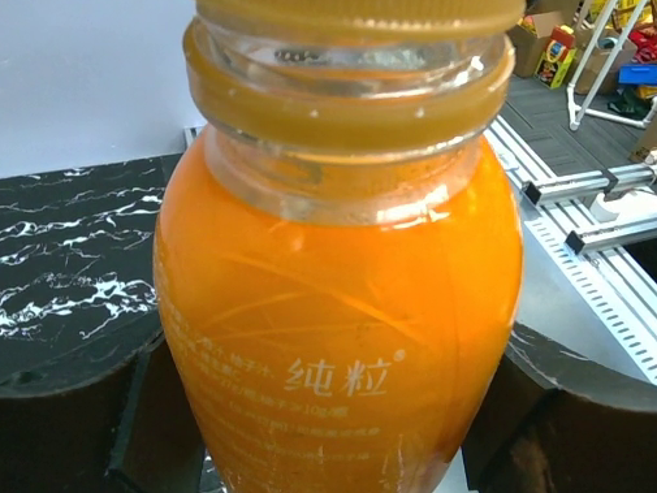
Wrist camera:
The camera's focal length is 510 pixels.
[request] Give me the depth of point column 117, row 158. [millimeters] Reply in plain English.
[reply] From where the picture was taken, point column 117, row 158 is about 810 mm away.
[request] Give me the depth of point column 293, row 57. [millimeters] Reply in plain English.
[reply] From where the picture was taken, point column 293, row 57 is about 55 mm away.
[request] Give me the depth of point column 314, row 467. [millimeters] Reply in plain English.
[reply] From where the picture was taken, point column 314, row 467 is about 87 mm away.
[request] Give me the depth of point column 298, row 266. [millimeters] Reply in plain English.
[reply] From where the picture was taken, point column 298, row 266 is about 66 mm away.
